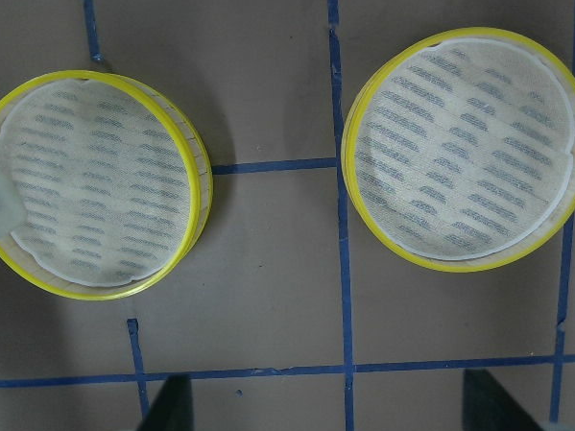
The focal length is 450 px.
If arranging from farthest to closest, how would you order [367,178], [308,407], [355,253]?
[308,407] > [355,253] > [367,178]

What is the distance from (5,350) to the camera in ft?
1.728

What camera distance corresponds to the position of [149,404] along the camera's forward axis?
0.533m

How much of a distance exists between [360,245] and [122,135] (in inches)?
10.61

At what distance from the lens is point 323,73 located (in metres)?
0.450

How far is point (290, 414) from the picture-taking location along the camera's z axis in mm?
526

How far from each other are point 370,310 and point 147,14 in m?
0.386

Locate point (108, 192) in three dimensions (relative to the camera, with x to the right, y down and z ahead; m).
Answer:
(-0.181, -0.023, 0.456)

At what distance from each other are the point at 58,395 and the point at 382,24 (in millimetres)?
556

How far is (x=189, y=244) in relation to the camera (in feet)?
1.417

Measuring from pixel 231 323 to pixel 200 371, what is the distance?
0.071m

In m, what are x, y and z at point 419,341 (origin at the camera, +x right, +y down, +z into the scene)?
(0.150, 0.142, 0.502)

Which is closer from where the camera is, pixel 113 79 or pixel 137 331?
pixel 113 79

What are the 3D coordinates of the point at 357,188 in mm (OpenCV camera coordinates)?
(64, -25, 409)

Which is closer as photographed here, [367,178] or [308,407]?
[367,178]

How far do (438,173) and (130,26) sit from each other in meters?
0.339

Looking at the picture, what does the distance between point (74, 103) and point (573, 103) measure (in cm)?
46.3

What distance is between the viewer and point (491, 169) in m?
0.436

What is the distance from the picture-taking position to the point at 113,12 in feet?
1.466

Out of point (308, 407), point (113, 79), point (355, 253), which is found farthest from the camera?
point (308, 407)

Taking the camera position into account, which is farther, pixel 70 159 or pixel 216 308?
pixel 216 308

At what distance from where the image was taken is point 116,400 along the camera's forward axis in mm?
533

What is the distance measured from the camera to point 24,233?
458 millimetres
